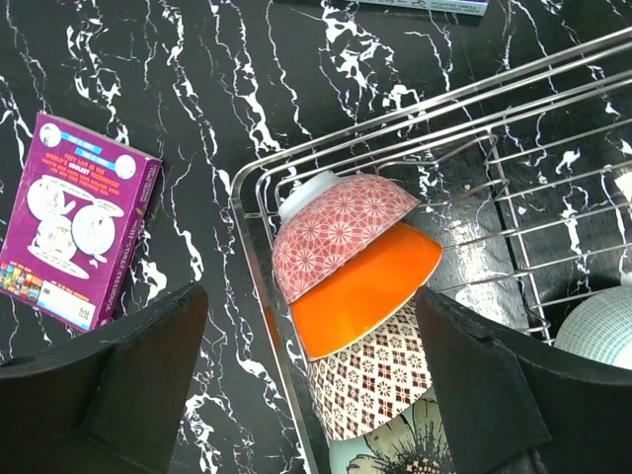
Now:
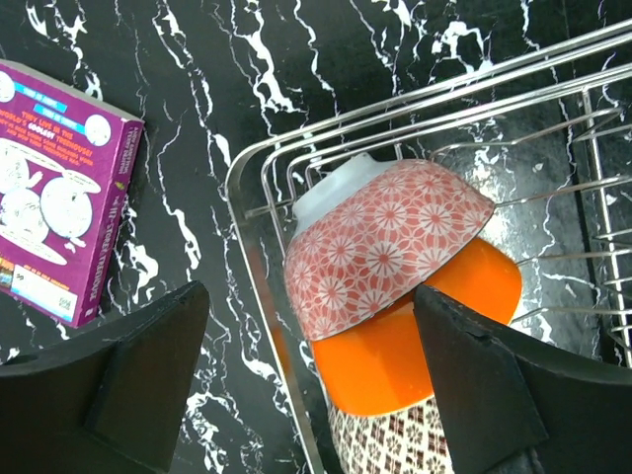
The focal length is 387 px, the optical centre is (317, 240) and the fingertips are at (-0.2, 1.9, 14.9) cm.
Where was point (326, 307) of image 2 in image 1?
[301, 271]
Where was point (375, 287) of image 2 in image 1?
[334, 253]
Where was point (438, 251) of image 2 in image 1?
[376, 227]
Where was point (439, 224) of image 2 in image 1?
[377, 210]
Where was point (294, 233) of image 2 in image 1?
[280, 228]
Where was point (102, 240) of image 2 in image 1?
[120, 257]
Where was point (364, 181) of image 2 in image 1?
[328, 186]
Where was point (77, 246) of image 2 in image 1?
[99, 262]
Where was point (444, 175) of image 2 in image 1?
[384, 181]
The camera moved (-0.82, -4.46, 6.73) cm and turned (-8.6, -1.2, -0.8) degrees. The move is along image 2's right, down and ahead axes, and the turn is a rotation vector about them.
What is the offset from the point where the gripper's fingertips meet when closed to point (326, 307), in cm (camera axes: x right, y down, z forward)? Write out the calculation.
Match in image 1: (301, 271)
Lens distortion: small
Corrected for the turn = (301, 271) rotated by (8.6, 1.2, 0.8) degrees = (309, 213)
Disparity in y = 213 - 307 = -94 px
Pixels from centre = 213 - 240 = -27 px
Depth = (focal length * move down - pixels from centre * move ahead) / disparity = (387 * (-4.46) - (-27) * 6.73) / (-94) = (-1726.02 - (-181.71)) / (-94) = -1544.31 / (-94) = 16.4 cm
Right of the camera = (x - centre x) * depth / focal length = (326 - 317) * 16.4 / 387 = 0.4 cm
Down from the camera = (y - centre y) * depth / focal length = (307 - 240) * 16.4 / 387 = 2.8 cm
From the fingertips = (right, down, depth) - fingertips = (0.4, 2.8, 16.4) - (-0.2, 1.9, 14.9) = (0.6, 0.9, 1.5) cm
Between the fingers? no
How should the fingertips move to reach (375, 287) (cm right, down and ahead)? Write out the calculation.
Match in image 1: (334, 253)
Lens distortion: small
Corrected for the turn = (334, 253) rotated by (8.6, 1.2, 0.8) degrees = (342, 195)
Disparity in y = 195 - 287 = -92 px
Pixels from centre = 195 - 240 = -45 px
Depth = (focal length * move down - pixels from centre * move ahead) / disparity = (387 * (-4.46) - (-45) * 6.73) / (-92) = (-1726.02 - (-302.85)) / (-92) = -1423.17 / (-92) = 15.5 cm
Right of the camera = (x - centre x) * depth / focal length = (375 - 317) * 15.5 / 387 = 2.3 cm
Down from the camera = (y - centre y) * depth / focal length = (287 - 240) * 15.5 / 387 = 1.9 cm
From the fingertips = (right, down, depth) - fingertips = (2.3, 1.9, 15.5) - (-0.2, 1.9, 14.9) = (2.5, 0.0, 0.6) cm
Between the fingers? maybe
